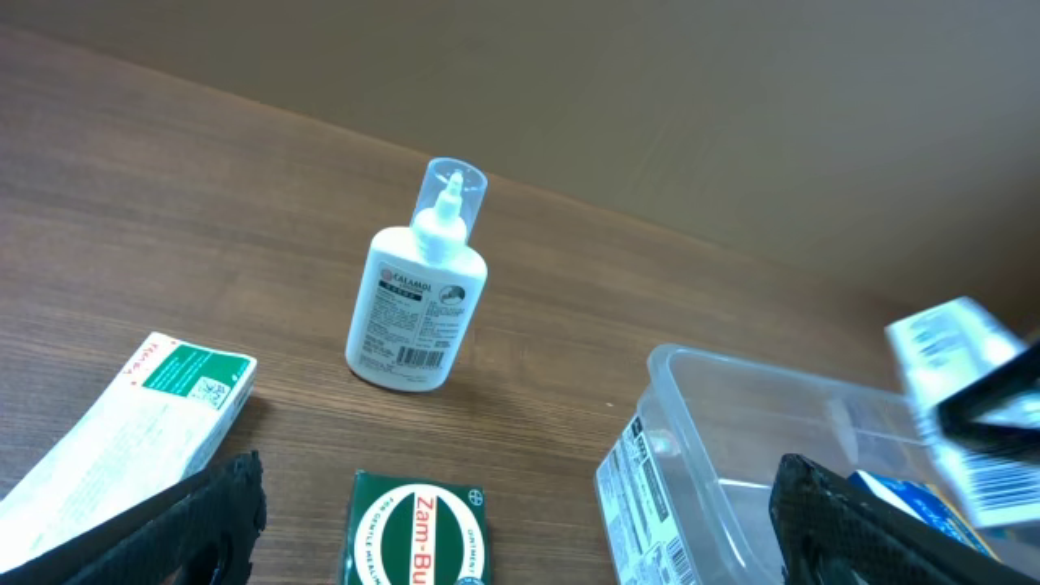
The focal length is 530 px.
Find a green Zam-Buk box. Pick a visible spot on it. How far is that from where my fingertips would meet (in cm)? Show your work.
Where the fingertips would meet: pixel (517, 480), depth ≈ 9.5 cm
Green Zam-Buk box: pixel (416, 530), depth ≈ 22.3 cm
Forward = object depth - fingertip depth = 22.3 - 9.5 = 12.8 cm
Right of the fingertips ≈ -4.4 cm
Down from the fingertips ≈ 6.7 cm
Distance = √(forward² + right² + down²) = √(12.8² + (-4.4)² + 6.7²) = 15.1 cm
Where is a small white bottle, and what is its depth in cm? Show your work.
Pixel: (424, 277)
Edges: (367, 255), (480, 293)
Span in the image = √((480 - 367)² + (293 - 255)²) = 119 px
Real span ≈ 6.1 cm
Depth = focal length · real span / span in the image = 530 · 6.1 / 119 = 27.2 cm
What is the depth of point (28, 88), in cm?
40.7
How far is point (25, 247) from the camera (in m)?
0.294
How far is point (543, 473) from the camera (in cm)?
30.8
